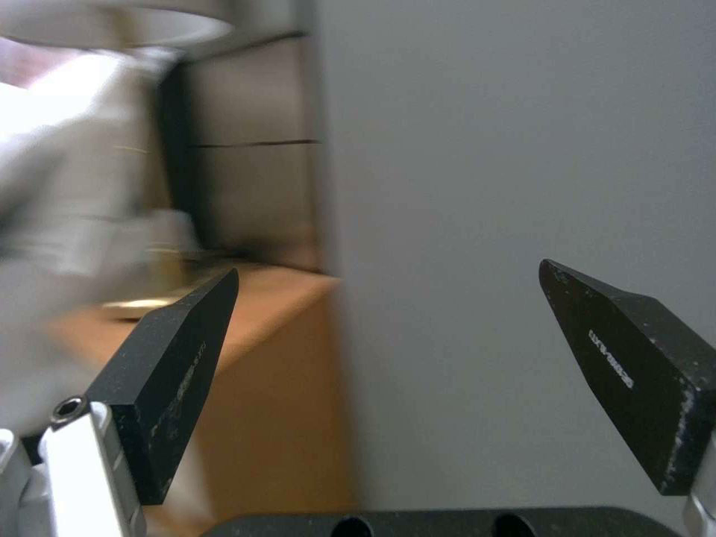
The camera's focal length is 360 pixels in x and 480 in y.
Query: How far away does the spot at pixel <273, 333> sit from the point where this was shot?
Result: 0.565m
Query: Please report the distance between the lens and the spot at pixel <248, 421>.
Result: 0.532m
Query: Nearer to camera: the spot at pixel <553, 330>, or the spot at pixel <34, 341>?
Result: The spot at pixel <553, 330>
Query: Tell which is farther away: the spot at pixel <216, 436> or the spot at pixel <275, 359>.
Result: The spot at pixel <275, 359>
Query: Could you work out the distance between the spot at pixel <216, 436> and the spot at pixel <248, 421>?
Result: 0.051m
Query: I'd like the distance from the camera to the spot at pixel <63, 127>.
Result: 0.610m
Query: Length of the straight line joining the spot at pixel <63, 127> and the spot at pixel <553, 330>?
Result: 0.811m
